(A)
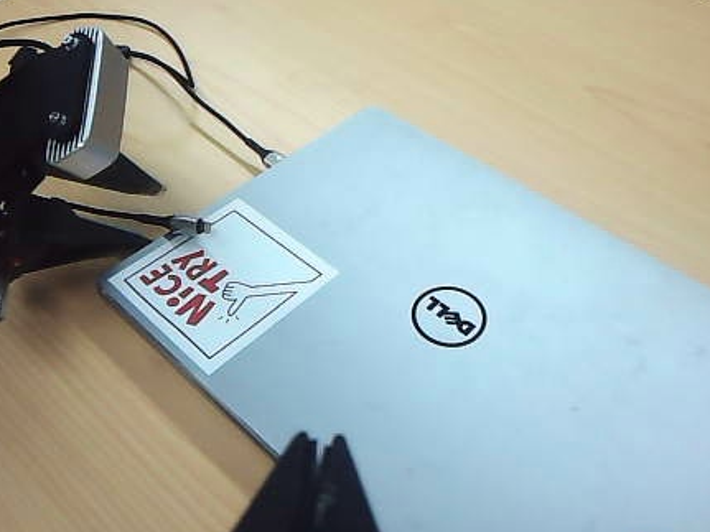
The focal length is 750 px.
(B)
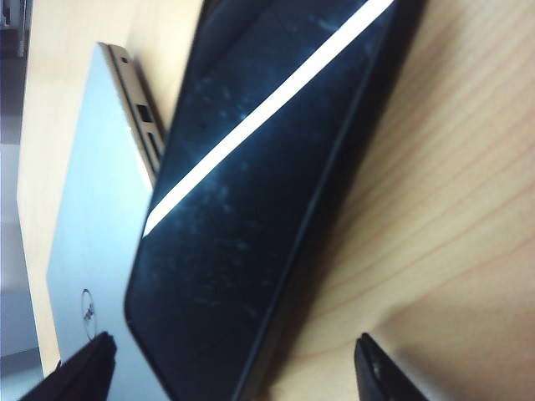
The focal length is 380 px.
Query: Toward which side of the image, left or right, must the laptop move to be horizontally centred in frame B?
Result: right
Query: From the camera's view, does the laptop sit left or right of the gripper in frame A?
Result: right
